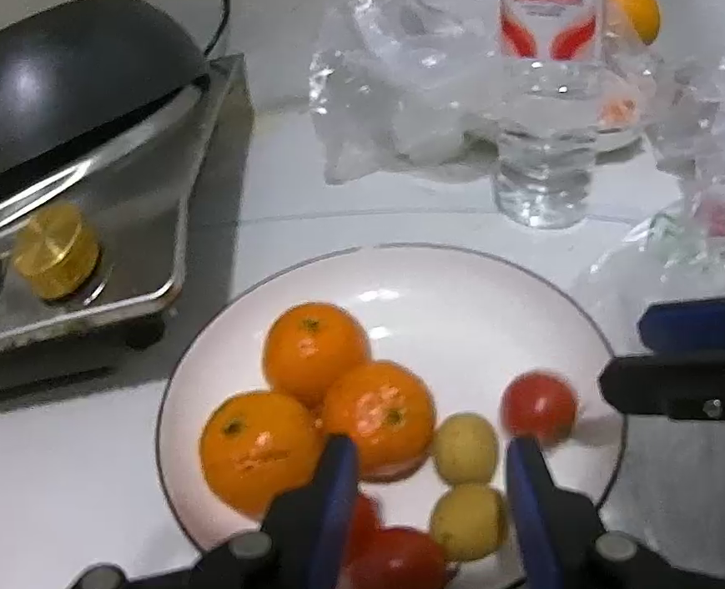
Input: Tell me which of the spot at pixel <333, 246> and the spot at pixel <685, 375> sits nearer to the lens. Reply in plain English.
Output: Looking at the spot at pixel <333, 246> and the spot at pixel <685, 375>, the camera sits closer to the spot at pixel <685, 375>.
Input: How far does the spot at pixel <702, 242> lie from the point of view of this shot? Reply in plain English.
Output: Measured from the camera, the spot at pixel <702, 242> is 24.7 cm away.
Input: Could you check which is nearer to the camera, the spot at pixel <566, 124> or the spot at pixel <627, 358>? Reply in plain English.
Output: Out of the spot at pixel <566, 124> and the spot at pixel <627, 358>, closest to the camera is the spot at pixel <627, 358>.
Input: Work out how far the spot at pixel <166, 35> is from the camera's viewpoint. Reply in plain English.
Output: The depth at the spot at pixel <166, 35> is 36.7 cm.
